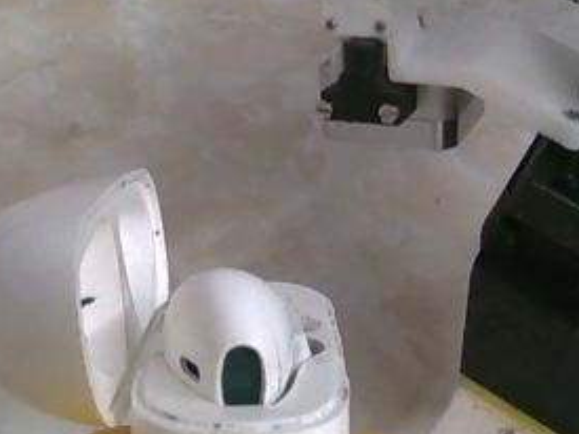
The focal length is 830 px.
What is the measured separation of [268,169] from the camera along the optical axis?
0.394 meters

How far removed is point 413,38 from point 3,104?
0.784ft

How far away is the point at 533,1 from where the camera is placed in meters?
0.595

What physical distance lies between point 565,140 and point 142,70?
27.4cm

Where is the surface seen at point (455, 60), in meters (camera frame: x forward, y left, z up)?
(0.210, -0.042, 0.040)

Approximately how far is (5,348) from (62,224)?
12 mm

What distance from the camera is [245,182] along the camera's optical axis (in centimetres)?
38.4

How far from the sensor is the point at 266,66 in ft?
1.502

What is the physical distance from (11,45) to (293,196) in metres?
0.171

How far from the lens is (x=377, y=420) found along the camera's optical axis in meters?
0.305

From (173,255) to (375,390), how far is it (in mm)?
97

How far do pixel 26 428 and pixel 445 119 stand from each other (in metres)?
0.166

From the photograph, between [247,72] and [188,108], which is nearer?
[188,108]

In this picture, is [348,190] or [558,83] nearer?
[558,83]

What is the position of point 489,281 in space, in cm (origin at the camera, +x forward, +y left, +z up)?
(21.6, -5.1, -1.6)

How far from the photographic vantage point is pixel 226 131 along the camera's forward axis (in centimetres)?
40.8

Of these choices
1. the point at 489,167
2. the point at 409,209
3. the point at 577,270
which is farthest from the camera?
the point at 489,167

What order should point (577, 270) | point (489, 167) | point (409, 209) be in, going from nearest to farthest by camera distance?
1. point (577, 270)
2. point (409, 209)
3. point (489, 167)

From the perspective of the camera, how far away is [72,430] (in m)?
0.273

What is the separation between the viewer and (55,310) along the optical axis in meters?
0.068

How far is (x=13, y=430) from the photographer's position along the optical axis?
0.880 ft

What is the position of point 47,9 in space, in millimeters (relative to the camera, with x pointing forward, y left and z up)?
(452, 136, 116)

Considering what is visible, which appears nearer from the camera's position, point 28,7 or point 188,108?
point 188,108
